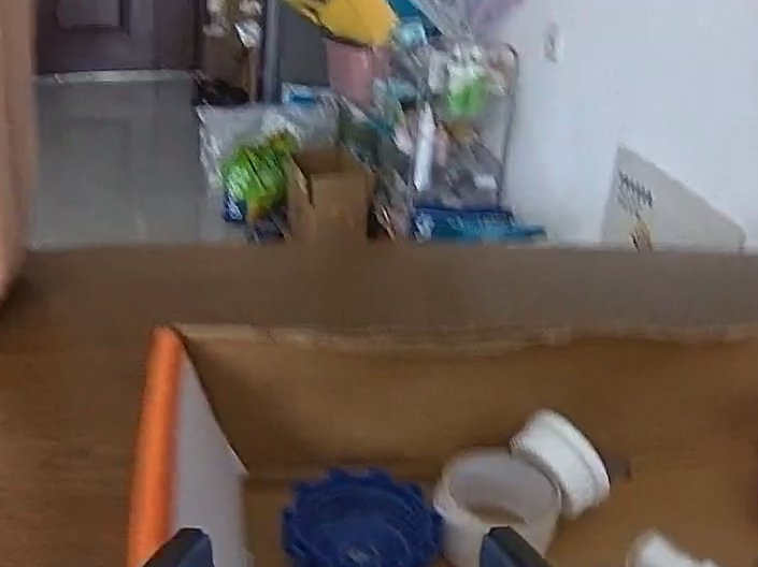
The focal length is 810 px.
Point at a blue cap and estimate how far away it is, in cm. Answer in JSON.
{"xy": [355, 534], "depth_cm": 26.2}
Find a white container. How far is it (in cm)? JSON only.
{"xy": [487, 491], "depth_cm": 28.5}
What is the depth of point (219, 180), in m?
2.537
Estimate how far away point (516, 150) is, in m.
1.950
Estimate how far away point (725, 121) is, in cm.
114.3
